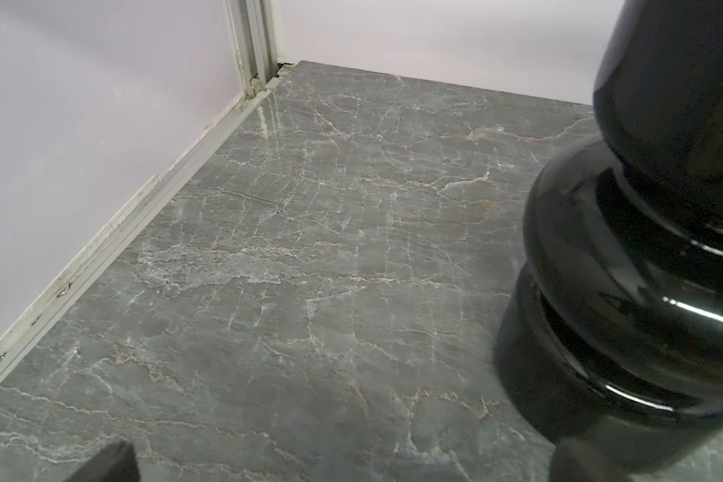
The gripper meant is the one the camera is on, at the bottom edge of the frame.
### Identify whether the black pot at 709,179 is left or right of the gripper in the image.
right

### What's the z-distance of the black pot at 709,179 from the camera?
about 10.4 centimeters

